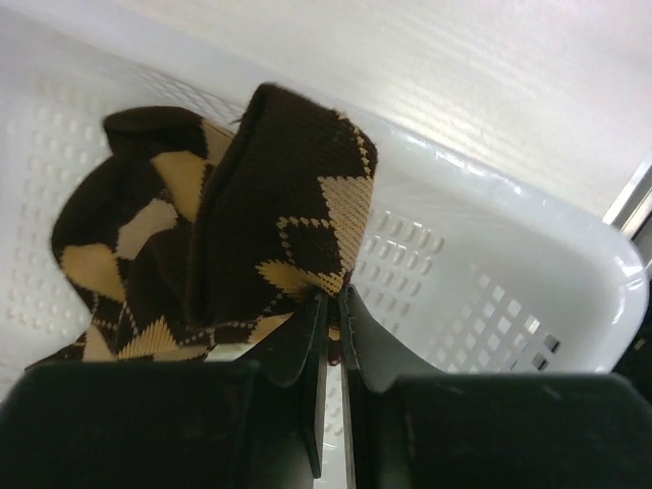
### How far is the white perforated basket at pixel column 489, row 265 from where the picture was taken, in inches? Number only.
10.2

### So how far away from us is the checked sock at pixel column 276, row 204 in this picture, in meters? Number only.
0.136

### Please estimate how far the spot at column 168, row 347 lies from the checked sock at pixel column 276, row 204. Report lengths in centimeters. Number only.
12.4

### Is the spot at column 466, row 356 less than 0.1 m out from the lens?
nope

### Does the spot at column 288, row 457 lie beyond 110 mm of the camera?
nope

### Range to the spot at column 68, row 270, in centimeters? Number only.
22.2

